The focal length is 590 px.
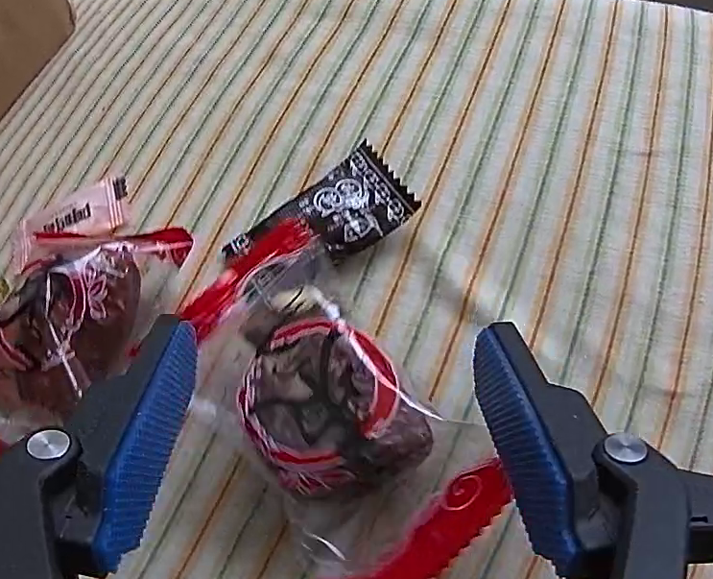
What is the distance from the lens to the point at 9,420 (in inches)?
5.29

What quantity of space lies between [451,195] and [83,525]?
0.398 feet

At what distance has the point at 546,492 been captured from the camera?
0.261 ft

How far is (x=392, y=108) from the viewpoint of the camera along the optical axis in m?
0.173

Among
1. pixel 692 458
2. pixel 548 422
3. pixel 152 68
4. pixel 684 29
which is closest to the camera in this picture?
pixel 548 422

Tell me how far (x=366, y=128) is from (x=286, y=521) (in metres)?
0.112

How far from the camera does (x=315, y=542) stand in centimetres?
12.1

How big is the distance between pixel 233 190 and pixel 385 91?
0.184ft

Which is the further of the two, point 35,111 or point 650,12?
point 35,111

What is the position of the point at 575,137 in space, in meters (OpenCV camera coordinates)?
(0.062, -0.041, 0.155)

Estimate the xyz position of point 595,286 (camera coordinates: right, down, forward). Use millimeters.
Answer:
(58, 1, 137)

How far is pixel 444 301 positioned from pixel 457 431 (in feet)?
0.108

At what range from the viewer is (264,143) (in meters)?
0.178

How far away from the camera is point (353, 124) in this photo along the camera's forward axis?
6.82 inches

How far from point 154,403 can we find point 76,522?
2.8 centimetres

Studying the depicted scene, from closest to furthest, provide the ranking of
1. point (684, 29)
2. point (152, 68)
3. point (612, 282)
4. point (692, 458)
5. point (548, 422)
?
point (548, 422) → point (692, 458) → point (612, 282) → point (684, 29) → point (152, 68)

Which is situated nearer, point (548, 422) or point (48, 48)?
point (548, 422)

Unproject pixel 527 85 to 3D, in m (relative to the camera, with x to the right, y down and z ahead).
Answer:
(0.052, -0.060, 0.166)

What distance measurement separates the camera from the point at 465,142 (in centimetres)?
16.2

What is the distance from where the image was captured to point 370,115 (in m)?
0.174

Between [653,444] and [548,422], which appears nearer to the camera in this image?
[548,422]

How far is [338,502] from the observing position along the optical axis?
12.0 cm

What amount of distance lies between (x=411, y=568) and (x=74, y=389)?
85 mm
